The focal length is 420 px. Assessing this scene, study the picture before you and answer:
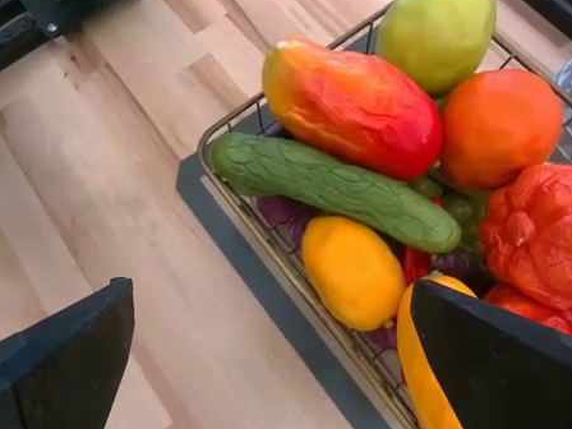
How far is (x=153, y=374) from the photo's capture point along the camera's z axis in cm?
34.8

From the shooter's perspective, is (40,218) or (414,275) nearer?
(414,275)

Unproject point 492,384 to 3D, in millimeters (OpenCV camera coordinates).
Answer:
(39, 33, 82)

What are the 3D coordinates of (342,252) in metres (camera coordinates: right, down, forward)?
(0.033, 0.023, 0.251)

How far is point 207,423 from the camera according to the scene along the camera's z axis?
1.111 ft

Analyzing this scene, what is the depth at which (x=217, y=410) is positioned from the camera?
0.342 meters

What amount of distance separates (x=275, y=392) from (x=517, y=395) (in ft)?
0.987

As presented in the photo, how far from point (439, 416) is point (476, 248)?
0.419 feet

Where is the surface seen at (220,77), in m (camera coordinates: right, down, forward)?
(-0.070, -0.144, 0.434)

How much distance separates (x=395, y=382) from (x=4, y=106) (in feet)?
1.563

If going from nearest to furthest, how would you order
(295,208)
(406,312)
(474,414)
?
(474,414) → (406,312) → (295,208)

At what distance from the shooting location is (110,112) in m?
0.419

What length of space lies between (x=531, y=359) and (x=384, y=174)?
19.6 centimetres

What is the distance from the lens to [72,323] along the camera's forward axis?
73 mm

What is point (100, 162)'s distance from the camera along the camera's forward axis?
40.3 centimetres

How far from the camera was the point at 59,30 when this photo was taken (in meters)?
0.420

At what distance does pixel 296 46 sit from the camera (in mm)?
252

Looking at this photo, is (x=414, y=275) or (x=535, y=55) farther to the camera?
(x=535, y=55)

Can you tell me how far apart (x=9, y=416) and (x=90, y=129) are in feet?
1.362

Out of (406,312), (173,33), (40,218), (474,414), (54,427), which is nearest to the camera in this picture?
(54,427)

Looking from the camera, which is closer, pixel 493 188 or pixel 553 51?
pixel 493 188

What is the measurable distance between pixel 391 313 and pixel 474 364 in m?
0.170

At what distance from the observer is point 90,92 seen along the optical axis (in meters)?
0.425
